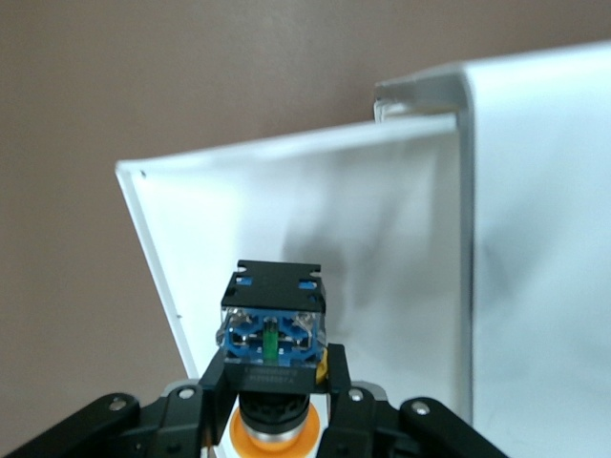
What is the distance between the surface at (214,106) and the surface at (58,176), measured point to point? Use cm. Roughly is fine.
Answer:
My estimate is 21 cm.
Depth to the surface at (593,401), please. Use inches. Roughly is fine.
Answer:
I'd estimate 6 in.
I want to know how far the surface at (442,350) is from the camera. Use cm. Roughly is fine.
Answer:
Maybe 22 cm.
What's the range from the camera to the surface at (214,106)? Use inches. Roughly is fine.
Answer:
The depth is 15 in.
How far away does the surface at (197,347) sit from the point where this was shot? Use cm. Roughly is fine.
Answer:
The depth is 25 cm.
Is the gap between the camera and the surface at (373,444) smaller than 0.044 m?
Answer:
No
